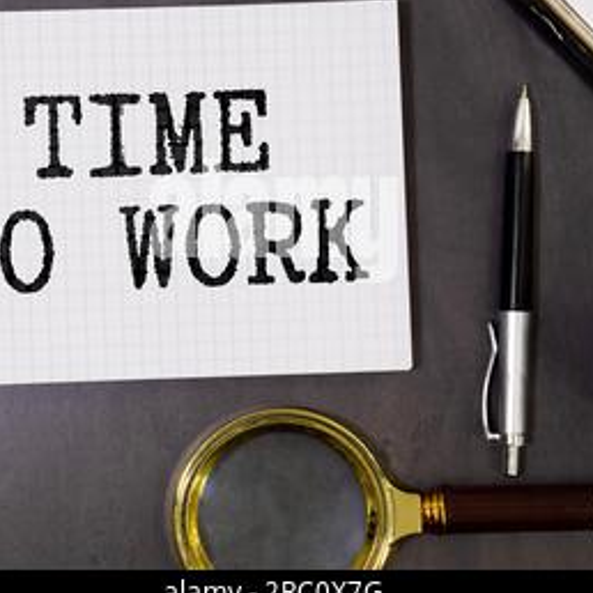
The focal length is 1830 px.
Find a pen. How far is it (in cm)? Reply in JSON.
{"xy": [516, 295], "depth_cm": 68.7}
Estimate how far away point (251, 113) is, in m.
0.695
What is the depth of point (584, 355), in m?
0.698
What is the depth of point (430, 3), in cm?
69.5
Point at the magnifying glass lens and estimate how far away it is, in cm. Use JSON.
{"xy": [283, 504], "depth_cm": 67.5}
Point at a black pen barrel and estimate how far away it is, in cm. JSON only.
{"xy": [518, 233], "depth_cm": 68.7}
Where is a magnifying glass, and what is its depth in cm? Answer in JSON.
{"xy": [352, 499], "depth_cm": 67.9}
